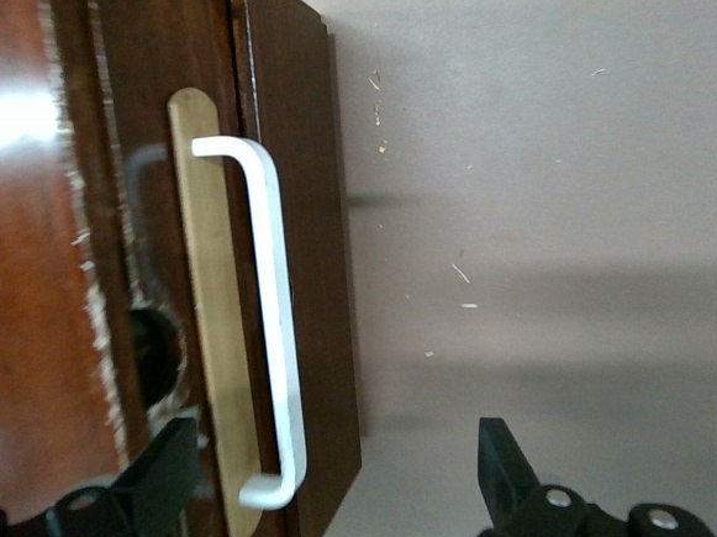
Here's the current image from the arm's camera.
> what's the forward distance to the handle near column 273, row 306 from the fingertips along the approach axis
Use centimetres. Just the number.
3.0
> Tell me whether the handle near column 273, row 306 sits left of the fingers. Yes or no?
Yes.
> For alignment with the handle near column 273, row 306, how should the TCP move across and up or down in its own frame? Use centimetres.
left: 2.8, then up: 3.7
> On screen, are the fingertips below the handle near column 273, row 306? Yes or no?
Yes.
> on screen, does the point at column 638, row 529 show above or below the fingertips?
Below.
